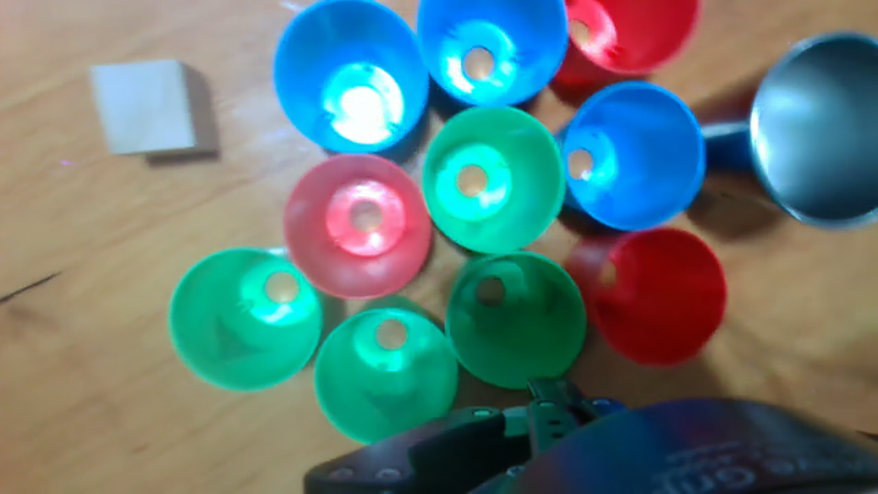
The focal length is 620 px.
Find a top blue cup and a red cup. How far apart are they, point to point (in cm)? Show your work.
Top blue cup: at (351, 80), depth ≈ 40.3 cm
Red cup: at (648, 275), depth ≈ 42.2 cm
Offset across the image ≈ 23.6 cm
Depth offset = 42.2 − 40.3 = 1.9 cm
Total distance = √(offset across the image² + depth offset²) = √(23.6² + 1.9²) = 23.7 cm
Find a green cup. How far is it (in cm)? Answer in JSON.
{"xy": [495, 185], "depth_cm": 41.8}
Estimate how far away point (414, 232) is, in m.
0.38
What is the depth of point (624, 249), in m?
0.43
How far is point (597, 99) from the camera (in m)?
0.33
